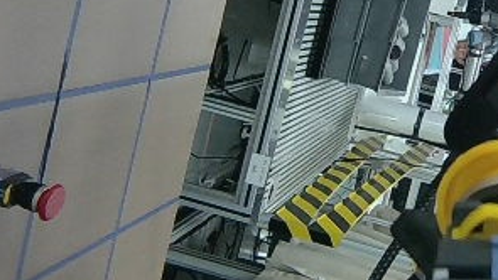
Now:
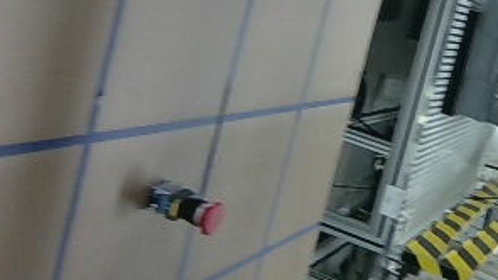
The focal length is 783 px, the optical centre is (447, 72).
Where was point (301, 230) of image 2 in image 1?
[157, 207]
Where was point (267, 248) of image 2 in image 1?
[121, 228]
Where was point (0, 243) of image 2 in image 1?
out of view
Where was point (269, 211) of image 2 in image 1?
[121, 189]
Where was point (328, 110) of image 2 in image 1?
[180, 80]
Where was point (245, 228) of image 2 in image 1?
[95, 209]
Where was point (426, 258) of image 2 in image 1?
[296, 224]
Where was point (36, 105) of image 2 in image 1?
out of view
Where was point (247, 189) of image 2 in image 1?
[95, 168]
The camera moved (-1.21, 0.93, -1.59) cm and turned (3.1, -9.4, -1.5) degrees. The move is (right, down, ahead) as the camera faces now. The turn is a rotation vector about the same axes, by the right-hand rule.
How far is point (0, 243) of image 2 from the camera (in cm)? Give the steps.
In image 1: out of view, so can't triangulate
Depth by eye: about 67.8 cm
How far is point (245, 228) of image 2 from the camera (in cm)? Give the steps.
In image 1: (95, 209)
Lens distortion: small
Corrected for the turn = (95, 209) rotated by (-3.1, 9.4, 1.5) degrees = (234, 237)
Disparity in x = 234 - 245 = -11 px
Pixels from centre = 234 - 447 = -213 px
Depth = (focal length * move right - pixels from centre * move ahead) / disparity = (783 * (-1.21) - (-213) * (-1.59)) / (-11) = (-947.43 - 338.67) / (-11) = -1286.1 / (-11) = 116.9 cm
